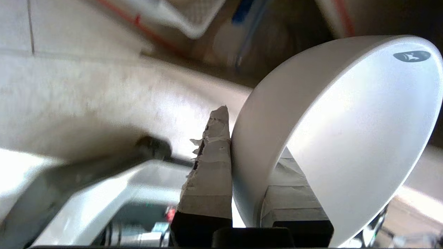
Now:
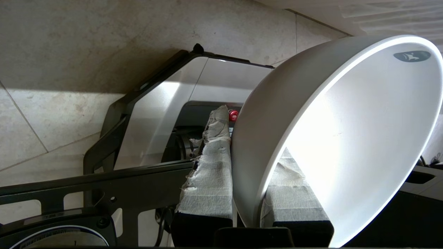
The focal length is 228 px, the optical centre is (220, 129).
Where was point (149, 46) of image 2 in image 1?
[107, 118]
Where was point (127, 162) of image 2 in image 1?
out of view
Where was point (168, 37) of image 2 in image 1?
[130, 114]
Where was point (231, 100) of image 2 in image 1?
[173, 199]
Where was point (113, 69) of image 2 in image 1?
[60, 134]
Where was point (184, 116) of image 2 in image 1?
[121, 213]
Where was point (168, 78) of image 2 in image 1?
[116, 176]
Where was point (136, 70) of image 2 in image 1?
[86, 138]
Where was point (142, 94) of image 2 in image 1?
[84, 186]
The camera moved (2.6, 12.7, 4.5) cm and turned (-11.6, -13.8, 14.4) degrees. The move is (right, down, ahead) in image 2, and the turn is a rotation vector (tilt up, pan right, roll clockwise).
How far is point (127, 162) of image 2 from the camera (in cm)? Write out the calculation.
In image 1: out of view, so can't triangulate
Estimated depth ≈ 45.2 cm
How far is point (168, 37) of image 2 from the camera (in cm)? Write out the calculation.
In image 1: (130, 114)
Lens distortion: small
Without the rotation = (130, 114) rotated by (11.6, 13.8, -14.4) degrees = (181, 85)
Shift in y = 85 - 37 = 48 px
Pixels from centre = 85 - 129 = -44 px
Depth = (focal length × move down - pixels from centre × move ahead) / shift = (228 × 12.7 - (-44) × 4.5) / 48 = (2895.6 - (-198)) / 48 = 3093.6 / 48 = 64.5 cm
